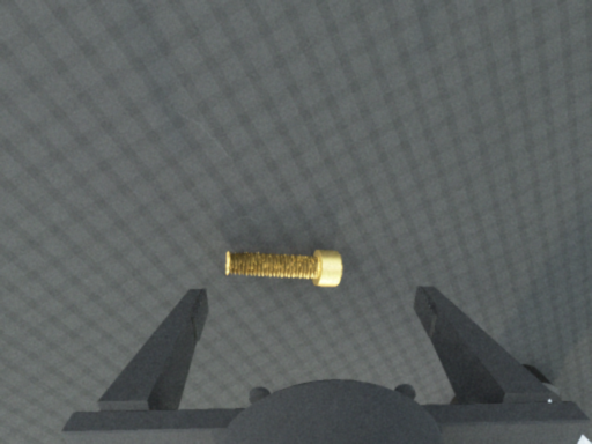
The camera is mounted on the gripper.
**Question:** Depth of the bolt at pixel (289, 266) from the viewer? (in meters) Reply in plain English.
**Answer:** About 0.166m.

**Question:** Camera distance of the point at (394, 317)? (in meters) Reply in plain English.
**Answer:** Depth: 0.214m.

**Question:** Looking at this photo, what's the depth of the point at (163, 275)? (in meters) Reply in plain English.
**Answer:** Its depth is about 0.170m.

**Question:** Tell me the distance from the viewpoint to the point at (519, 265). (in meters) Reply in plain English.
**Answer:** Maybe 0.214m.

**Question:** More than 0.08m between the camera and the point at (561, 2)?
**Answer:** Yes.

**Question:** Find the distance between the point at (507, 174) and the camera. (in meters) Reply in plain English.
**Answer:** Maybe 0.182m.

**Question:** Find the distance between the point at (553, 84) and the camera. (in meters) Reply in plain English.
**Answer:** It's about 0.164m away.

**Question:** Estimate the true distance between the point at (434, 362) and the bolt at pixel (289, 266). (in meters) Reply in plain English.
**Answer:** roughly 0.150m

